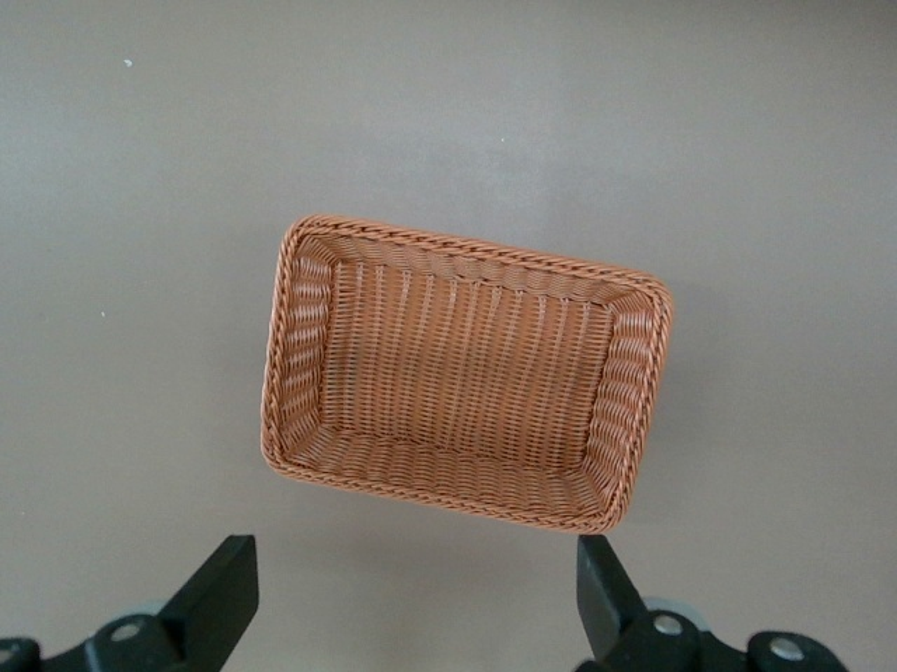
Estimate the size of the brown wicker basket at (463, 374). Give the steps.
Physical size: about 34.1 cm
Opposite edges: (271, 337), (650, 411)
Size in the image = sqrt((650 - 271)^2 + (411 - 337)^2) = 386 px
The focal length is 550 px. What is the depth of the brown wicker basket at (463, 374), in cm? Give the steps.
Depth = focal length * physical size / size in the image = 550 * 34.1 / 386 = 48.6 cm
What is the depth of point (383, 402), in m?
0.547
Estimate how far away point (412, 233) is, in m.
0.462
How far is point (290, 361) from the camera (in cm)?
50.0
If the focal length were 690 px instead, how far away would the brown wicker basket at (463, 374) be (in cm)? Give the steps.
Depth = focal length * physical size / size in the image = 690 * 34.1 / 386 = 61.0 cm
